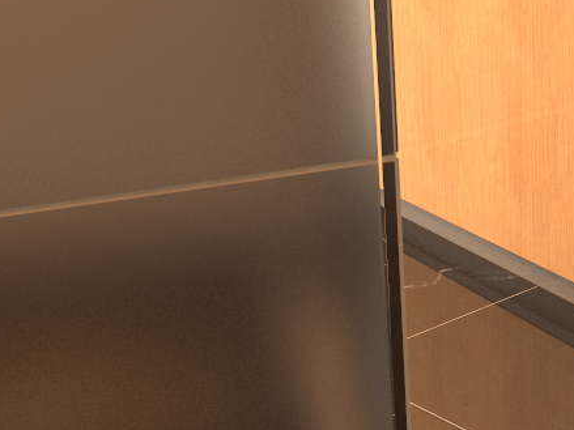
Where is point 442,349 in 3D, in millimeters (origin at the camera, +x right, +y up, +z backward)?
(215, -185, -1583)

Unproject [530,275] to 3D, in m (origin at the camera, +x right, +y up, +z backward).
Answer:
(0.29, -0.07, -1.35)

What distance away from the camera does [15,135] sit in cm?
152

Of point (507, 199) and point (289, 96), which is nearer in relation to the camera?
point (507, 199)

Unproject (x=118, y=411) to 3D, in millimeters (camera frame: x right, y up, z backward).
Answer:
(-241, -281, -1668)

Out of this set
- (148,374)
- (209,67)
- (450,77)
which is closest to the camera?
(450,77)

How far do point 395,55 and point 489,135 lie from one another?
23 centimetres

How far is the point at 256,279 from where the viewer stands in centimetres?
166

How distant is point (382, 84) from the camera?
159 centimetres

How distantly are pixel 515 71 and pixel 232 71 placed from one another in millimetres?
426

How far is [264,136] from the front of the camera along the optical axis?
161 centimetres

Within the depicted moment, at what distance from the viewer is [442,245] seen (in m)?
1.53

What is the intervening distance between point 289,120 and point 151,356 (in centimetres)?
39

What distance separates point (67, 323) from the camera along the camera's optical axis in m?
1.61

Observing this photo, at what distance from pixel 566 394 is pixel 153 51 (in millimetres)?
683

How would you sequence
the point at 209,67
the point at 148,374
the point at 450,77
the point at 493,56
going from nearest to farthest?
the point at 493,56
the point at 450,77
the point at 209,67
the point at 148,374

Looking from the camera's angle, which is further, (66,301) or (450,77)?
(66,301)

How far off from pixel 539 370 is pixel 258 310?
465mm

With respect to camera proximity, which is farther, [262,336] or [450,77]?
[262,336]

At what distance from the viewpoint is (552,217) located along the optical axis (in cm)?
129

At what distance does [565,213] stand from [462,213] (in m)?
0.22

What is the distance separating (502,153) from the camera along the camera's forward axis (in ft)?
4.44

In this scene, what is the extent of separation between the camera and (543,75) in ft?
4.11
